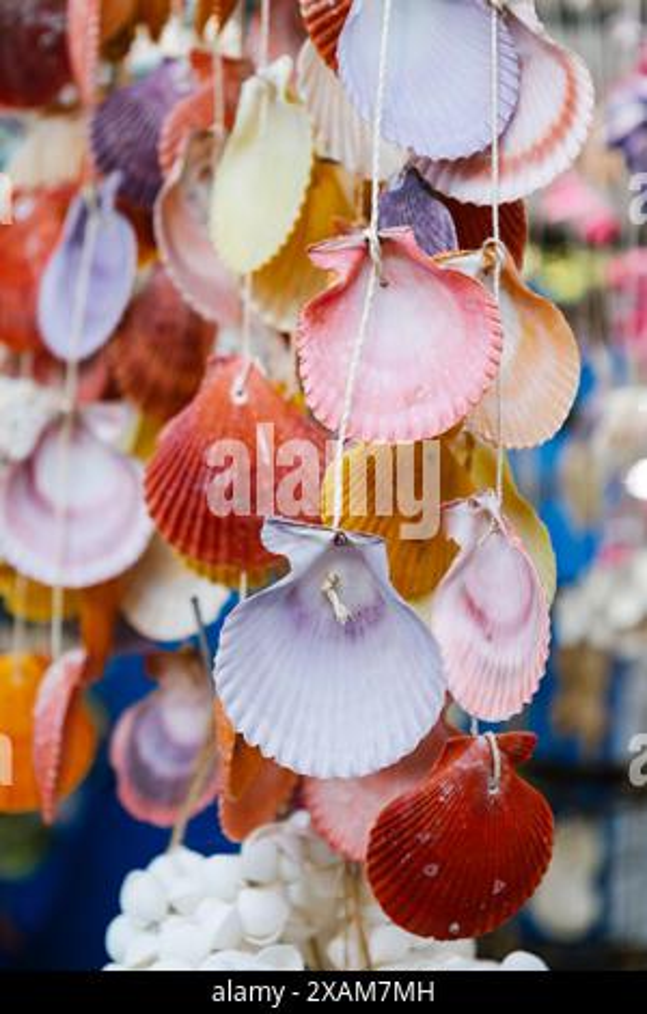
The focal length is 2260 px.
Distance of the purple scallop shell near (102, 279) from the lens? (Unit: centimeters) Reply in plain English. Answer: The depth of the purple scallop shell near (102, 279) is 73.5 cm.
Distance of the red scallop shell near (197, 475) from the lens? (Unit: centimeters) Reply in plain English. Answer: The depth of the red scallop shell near (197, 475) is 63.2 cm.
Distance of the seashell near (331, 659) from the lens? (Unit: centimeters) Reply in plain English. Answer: The depth of the seashell near (331, 659) is 54.9 cm.
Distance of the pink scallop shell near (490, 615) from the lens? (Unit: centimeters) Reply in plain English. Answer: The depth of the pink scallop shell near (490, 615) is 56.7 cm.
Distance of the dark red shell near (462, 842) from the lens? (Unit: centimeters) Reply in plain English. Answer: The depth of the dark red shell near (462, 842) is 57.4 cm.
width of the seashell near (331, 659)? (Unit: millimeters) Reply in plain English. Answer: In reality, the seashell near (331, 659) is 62 mm wide.
